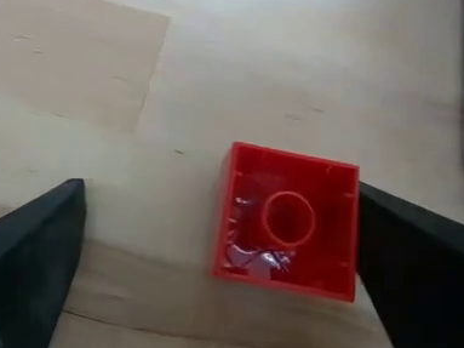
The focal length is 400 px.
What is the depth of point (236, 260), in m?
0.091
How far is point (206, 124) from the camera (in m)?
0.123
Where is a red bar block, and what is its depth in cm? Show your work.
Location: (288, 218)
Opposite edges: (222, 208), (357, 233)
Span in pixels = √((357 − 222)² + (233 − 208)²) = 137 px
Real span ≈ 3.2 cm
Distance from the camera = focal length × real span ÷ span in pixels = 400 × 3.2 ÷ 137 = 9.3 cm
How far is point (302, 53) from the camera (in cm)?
13.3
